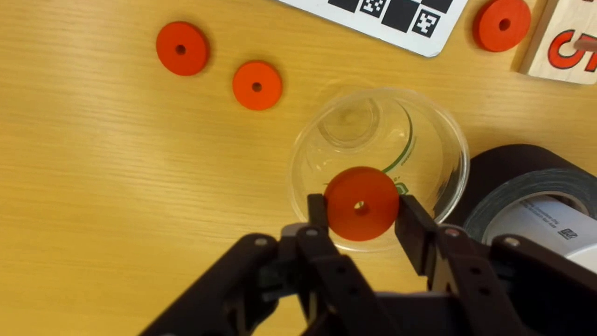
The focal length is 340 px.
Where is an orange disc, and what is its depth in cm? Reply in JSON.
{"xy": [361, 192], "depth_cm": 15.7}
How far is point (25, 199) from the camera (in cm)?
30.6
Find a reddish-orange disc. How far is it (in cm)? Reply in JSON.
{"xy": [258, 80], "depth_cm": 25.3}
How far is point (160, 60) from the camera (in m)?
0.26
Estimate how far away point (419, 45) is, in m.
0.25
